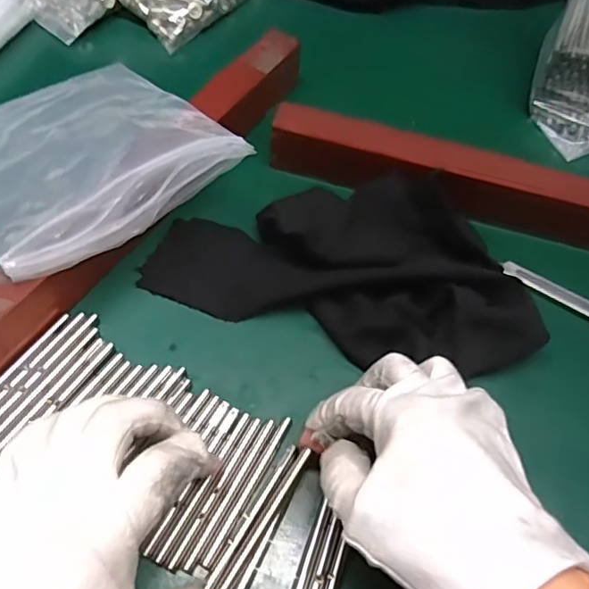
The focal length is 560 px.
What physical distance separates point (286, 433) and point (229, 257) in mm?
117

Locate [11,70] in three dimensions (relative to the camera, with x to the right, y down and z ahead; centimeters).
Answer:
(-22.1, -17.5, 43.6)

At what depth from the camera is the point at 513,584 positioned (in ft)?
0.572

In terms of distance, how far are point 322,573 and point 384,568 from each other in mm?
61

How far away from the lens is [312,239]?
0.313 metres

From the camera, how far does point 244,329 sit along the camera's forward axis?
324mm

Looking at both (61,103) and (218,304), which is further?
(61,103)

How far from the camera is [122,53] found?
0.467m

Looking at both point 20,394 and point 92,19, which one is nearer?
point 20,394

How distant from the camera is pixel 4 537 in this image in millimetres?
215

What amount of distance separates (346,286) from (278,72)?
18.2 cm

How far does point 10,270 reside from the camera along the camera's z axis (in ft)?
0.902

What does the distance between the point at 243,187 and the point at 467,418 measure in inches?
8.58

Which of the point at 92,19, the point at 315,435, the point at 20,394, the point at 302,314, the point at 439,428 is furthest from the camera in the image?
the point at 92,19

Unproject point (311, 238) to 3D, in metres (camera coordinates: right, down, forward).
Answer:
(0.010, -0.031, 0.313)

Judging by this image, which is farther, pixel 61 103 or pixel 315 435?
pixel 61 103

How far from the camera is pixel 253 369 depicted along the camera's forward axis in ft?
1.017

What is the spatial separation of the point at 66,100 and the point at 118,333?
18.1 centimetres

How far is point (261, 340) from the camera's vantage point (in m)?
0.321

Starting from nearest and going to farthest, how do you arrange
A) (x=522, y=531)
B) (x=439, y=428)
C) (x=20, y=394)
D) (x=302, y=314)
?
1. (x=522, y=531)
2. (x=439, y=428)
3. (x=20, y=394)
4. (x=302, y=314)

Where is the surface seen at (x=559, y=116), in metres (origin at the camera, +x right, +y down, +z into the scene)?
(0.201, -0.135, 0.427)

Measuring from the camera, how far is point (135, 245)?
34.3cm
